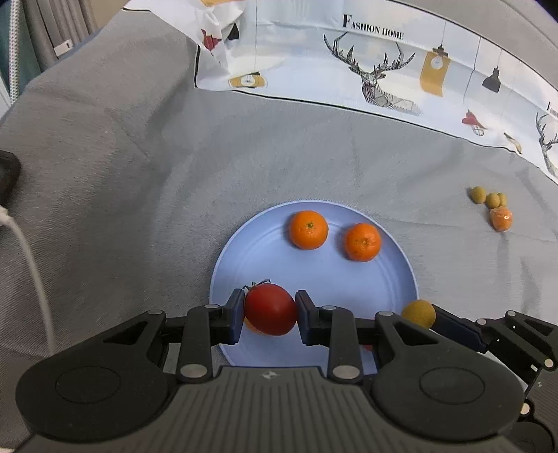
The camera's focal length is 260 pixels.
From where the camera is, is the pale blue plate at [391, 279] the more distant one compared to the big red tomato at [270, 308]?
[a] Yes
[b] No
[a] Yes
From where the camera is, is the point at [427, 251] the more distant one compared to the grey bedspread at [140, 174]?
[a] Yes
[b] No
[a] Yes
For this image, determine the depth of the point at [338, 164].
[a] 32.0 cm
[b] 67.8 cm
[a] 32.0 cm
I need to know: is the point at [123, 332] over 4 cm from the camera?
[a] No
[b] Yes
[b] Yes
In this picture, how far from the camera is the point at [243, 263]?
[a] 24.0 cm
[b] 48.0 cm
[a] 24.0 cm
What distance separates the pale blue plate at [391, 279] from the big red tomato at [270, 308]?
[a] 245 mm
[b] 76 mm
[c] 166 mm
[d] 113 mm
[c] 166 mm
